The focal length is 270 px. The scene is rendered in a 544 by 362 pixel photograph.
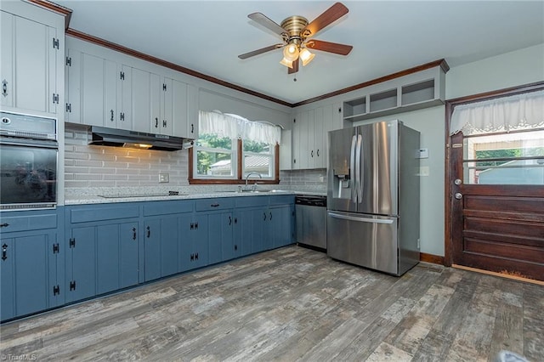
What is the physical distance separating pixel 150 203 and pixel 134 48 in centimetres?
172

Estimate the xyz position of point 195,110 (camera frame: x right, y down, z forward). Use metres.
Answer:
(-1.03, -0.94, 3.55)

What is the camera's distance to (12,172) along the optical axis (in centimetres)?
203

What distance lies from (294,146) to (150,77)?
2.69 meters

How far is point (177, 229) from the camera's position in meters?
3.01

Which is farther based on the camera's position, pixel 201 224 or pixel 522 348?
pixel 201 224

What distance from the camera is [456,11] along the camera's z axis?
2.28 meters

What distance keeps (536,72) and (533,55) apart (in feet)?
0.65

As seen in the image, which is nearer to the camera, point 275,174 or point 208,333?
point 208,333

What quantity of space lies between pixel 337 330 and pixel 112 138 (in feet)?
9.17

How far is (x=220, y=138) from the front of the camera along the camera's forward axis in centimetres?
430

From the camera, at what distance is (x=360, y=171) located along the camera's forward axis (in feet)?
11.0

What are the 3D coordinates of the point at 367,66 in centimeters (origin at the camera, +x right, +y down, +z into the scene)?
(121, -145, 337)

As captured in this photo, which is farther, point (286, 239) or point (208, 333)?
point (286, 239)

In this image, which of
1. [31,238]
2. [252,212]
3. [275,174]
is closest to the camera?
[31,238]

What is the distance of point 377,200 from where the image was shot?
3.21 metres

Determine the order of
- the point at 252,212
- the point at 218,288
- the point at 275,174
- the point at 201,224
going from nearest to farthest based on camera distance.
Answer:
1. the point at 218,288
2. the point at 201,224
3. the point at 252,212
4. the point at 275,174

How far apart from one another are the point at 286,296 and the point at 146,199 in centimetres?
172

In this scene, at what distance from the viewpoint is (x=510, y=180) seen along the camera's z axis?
3062 millimetres

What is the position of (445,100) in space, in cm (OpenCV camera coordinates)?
(225, -104, 343)

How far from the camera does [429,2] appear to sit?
2174 millimetres

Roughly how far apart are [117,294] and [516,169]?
14.7ft

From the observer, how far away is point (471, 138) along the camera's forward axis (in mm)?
3328
